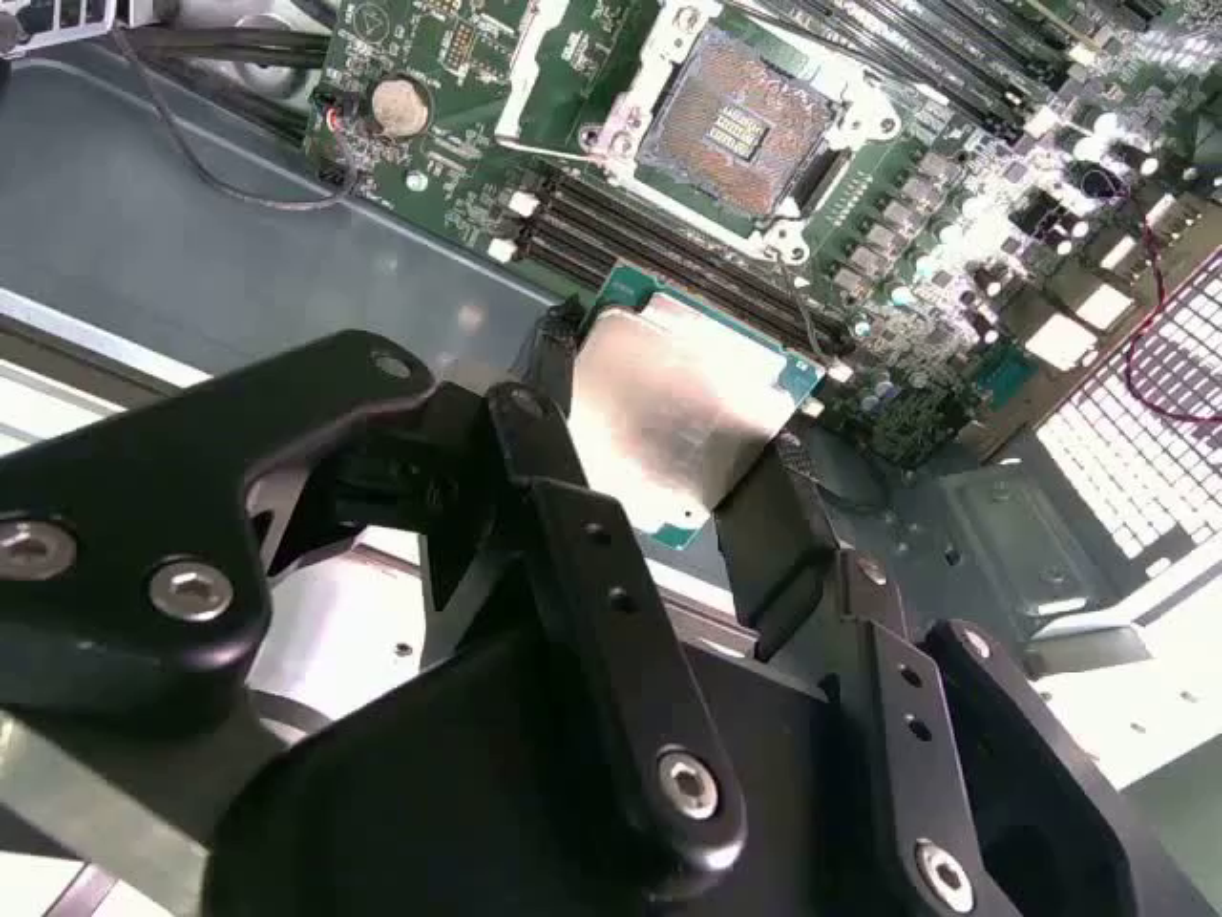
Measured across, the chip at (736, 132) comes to 2.4 inches.
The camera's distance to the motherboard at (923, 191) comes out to 11.1 inches.
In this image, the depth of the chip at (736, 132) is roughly 10.9 inches.
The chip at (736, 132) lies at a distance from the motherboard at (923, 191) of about 2.9 inches.
